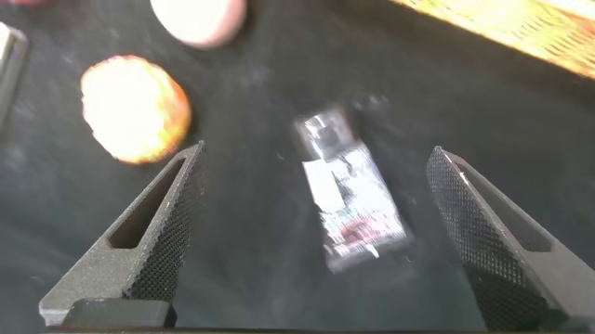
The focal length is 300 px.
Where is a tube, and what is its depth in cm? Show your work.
Position in the image: (353, 200)
Edges: (312, 198), (379, 173)
Span in the image = √((379 - 312)² + (198 - 173)²) = 72 px
Real span ≈ 5.4 cm
Depth = focal length · real span / span in the image = 300 · 5.4 / 72 = 22.5 cm
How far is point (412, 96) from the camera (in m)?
0.24
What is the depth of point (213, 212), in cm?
26.5
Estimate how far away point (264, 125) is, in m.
0.26
